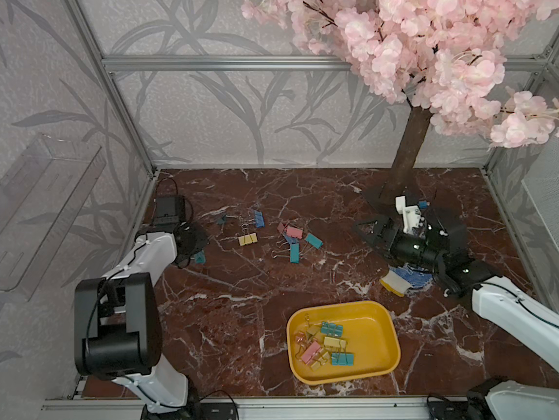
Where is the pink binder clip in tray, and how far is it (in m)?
(314, 347), 0.824 m
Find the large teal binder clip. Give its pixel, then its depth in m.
(310, 238), 1.043 m
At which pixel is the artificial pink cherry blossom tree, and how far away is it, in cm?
(414, 6), 48.1 cm
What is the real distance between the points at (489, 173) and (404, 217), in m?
0.687
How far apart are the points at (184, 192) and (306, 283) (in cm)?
51.5
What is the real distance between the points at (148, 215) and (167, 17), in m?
0.571
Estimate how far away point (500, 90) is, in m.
0.518
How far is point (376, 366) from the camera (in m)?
0.849
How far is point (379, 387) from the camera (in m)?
0.799
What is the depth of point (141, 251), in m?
0.591
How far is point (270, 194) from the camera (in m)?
1.159
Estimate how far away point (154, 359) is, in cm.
48.4
